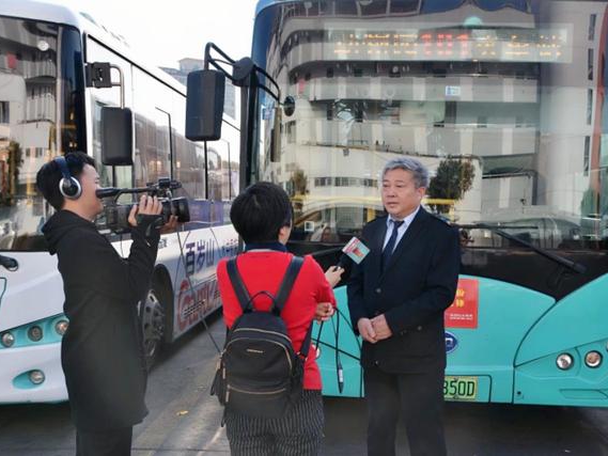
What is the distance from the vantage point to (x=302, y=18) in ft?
13.4

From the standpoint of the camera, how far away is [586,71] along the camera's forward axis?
3.90 meters

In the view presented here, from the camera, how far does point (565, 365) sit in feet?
12.9

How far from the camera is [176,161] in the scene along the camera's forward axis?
6794 mm

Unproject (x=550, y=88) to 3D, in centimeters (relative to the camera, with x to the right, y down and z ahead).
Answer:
(159, -90, 393)

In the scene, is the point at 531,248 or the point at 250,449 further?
the point at 531,248

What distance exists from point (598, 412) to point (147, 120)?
4853 mm

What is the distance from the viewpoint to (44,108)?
4.29 meters

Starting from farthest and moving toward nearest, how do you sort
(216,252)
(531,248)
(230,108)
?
(230,108), (216,252), (531,248)

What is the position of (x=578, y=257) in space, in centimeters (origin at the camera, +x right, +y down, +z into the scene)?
(176, 19, 389)

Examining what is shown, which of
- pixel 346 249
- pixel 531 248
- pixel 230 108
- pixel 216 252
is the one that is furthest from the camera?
pixel 230 108

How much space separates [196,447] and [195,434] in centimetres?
28

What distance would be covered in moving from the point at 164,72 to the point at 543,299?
4.79m

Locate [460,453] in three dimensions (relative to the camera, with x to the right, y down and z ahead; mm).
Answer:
(1063, 1536, 4157)

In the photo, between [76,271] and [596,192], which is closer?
[76,271]

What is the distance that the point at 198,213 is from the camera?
7440 mm

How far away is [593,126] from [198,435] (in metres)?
3.50

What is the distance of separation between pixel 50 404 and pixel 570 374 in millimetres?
4111

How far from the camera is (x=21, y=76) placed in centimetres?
426

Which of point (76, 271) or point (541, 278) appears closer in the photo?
point (76, 271)

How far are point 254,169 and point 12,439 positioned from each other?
262 centimetres

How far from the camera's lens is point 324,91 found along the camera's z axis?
4.12 meters

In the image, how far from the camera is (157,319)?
5.92 meters
